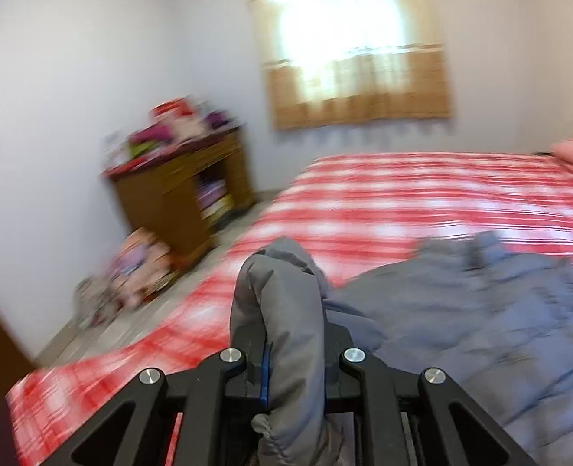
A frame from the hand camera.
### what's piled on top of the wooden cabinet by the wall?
some red, pink and purple items

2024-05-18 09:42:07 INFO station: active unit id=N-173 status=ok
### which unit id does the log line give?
N-173

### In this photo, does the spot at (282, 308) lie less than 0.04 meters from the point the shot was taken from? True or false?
False.

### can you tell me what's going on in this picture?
a black gripper is holding up a bunched piece of dark grey cloth in a bedroom, with more grey fabric spread on a checked bed and a curtained window behind.

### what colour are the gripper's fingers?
black

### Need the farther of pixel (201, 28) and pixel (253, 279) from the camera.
Pixel (201, 28).

